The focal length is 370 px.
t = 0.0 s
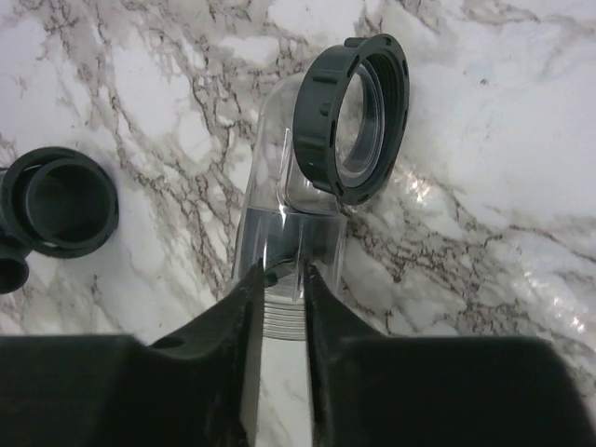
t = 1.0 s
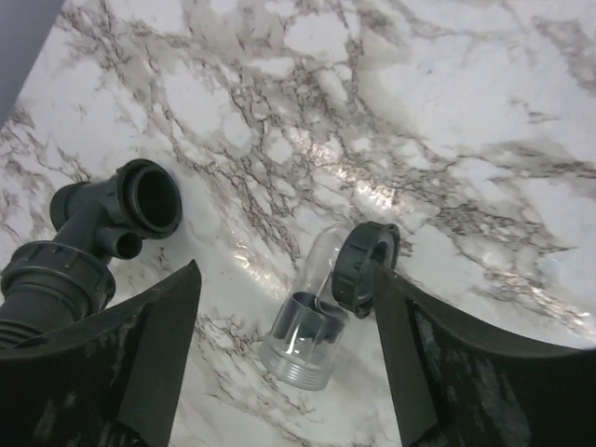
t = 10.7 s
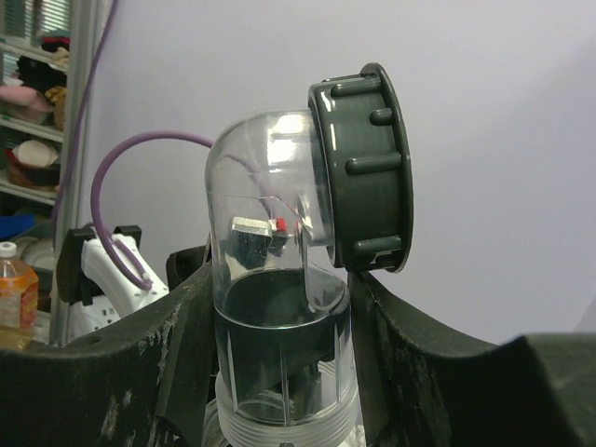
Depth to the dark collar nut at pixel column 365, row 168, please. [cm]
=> around 9.7 centimeters
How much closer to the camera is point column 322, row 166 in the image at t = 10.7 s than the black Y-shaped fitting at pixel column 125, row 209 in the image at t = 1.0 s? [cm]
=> 17.4 centimeters
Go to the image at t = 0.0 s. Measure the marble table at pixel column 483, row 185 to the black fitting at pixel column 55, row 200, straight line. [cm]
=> around 25.9 centimeters
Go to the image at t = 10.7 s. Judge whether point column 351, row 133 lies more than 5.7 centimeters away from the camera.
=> yes
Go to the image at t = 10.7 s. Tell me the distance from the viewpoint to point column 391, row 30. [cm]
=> around 59.1 centimeters
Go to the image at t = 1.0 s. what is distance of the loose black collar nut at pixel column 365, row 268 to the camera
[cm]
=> around 23.2 centimeters
